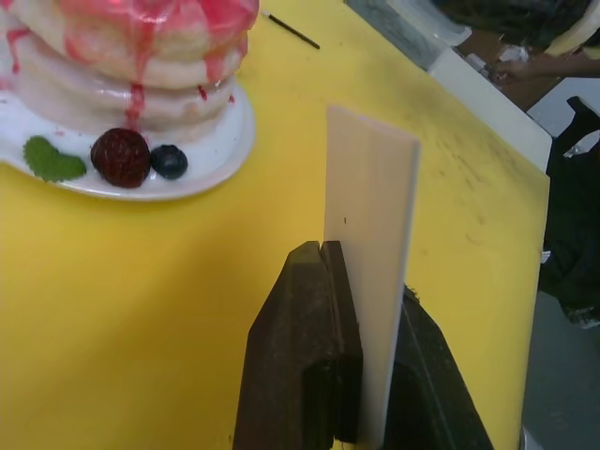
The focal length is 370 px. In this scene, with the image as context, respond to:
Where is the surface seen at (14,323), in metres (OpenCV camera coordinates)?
(-0.079, 0.027, 0.101)

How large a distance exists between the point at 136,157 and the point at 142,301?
0.159ft

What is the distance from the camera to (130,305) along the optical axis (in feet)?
0.386

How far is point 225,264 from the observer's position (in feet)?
0.469

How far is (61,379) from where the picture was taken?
0.099 m

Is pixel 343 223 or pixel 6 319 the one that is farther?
pixel 6 319

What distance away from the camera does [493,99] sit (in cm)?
54.0

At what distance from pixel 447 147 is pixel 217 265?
0.246 metres

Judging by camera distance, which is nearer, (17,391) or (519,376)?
(17,391)

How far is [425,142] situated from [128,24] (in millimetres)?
243

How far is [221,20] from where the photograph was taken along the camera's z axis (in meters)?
0.125

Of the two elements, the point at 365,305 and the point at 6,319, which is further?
the point at 6,319

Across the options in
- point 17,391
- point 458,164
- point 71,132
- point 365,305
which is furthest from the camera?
point 458,164

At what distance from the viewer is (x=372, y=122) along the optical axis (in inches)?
2.46

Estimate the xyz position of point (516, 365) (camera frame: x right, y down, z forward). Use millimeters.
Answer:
(115, 75, 198)

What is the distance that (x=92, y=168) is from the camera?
4.92 inches

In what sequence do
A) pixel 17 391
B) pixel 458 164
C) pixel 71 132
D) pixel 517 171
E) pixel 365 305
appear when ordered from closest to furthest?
pixel 365 305 < pixel 17 391 < pixel 71 132 < pixel 458 164 < pixel 517 171

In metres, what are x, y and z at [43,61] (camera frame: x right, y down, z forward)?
(-0.082, -0.052, 0.116)

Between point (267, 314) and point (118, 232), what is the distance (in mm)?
86

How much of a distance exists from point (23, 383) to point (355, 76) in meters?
0.291

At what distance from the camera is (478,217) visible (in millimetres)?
270

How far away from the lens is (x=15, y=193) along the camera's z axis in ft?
0.394
